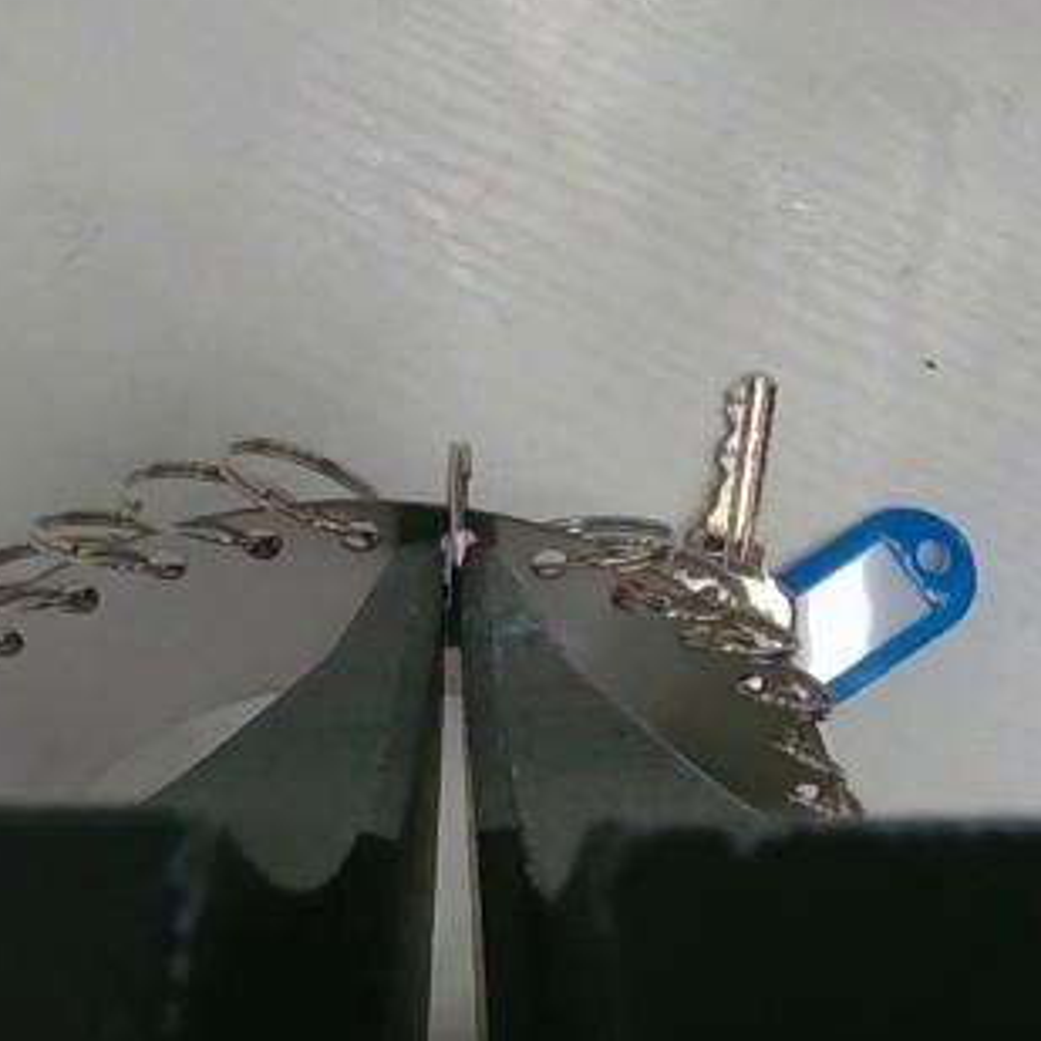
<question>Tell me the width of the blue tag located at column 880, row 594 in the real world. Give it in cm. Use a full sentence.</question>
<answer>The true width of the blue tag located at column 880, row 594 is 2.4 cm.</answer>
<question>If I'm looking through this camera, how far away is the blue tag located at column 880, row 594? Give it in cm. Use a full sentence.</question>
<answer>The blue tag located at column 880, row 594 has a depth from the camera of 22.1 cm.</answer>
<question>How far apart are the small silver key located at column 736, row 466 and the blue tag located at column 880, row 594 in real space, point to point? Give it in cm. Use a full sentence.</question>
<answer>The segment joining the small silver key located at column 736, row 466 and the blue tag located at column 880, row 594 has a length of 3.3 cm.</answer>
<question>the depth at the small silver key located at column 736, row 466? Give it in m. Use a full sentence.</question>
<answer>In this image, the depth of the small silver key located at column 736, row 466 is roughly 0.218 m.</answer>
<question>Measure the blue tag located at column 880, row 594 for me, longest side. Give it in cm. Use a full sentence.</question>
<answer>Physically, the blue tag located at column 880, row 594 is about 3.4 cm in length.</answer>
